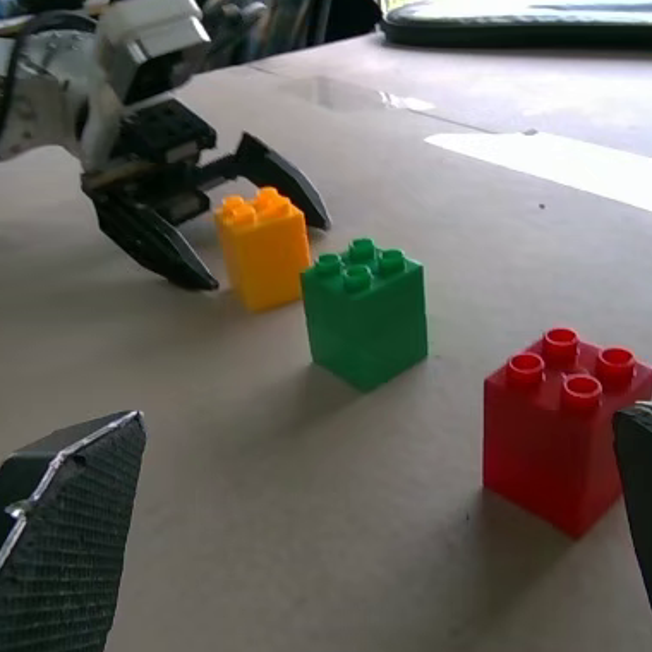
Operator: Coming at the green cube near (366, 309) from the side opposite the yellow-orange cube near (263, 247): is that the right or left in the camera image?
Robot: right
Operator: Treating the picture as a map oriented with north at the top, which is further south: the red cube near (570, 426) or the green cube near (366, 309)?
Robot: the red cube
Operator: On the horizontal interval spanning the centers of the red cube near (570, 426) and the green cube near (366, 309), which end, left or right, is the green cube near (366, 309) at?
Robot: left
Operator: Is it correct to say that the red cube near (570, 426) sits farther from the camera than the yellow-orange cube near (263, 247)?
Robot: no
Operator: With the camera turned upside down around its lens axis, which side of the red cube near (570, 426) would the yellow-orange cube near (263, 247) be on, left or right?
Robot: right
